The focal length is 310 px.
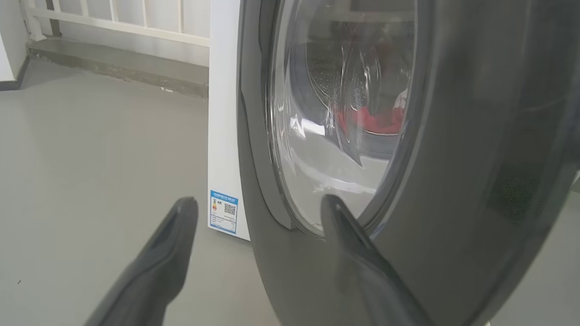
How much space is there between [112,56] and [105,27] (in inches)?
4.50

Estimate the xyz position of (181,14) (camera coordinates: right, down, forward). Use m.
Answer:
(-0.373, -0.510, 1.044)

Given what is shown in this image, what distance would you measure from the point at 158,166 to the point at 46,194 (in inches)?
12.27

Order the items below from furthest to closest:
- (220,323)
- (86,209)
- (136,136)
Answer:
(136,136)
(86,209)
(220,323)

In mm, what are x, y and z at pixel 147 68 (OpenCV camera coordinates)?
(-551, -368, 1159)

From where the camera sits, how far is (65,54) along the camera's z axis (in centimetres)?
117.5

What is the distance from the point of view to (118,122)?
1.12 m

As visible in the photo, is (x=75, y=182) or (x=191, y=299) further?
(x=75, y=182)

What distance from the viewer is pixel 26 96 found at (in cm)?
116.8

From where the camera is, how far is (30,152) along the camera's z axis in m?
0.88

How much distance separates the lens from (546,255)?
0.89 meters

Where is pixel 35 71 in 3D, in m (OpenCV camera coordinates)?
(-1.191, -0.434, 1.321)

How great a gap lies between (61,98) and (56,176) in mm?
564

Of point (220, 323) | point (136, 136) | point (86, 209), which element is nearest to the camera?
point (220, 323)

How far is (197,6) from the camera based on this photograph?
41.12 inches

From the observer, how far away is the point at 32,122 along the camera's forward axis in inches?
40.05

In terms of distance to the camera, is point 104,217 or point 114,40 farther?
point 114,40

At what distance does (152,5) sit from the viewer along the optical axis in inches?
42.15

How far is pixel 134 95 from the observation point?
1.29 meters

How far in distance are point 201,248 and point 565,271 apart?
96.2 cm

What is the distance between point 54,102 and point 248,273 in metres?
1.12

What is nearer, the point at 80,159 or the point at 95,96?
the point at 80,159

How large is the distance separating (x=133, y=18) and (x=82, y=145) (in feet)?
1.68
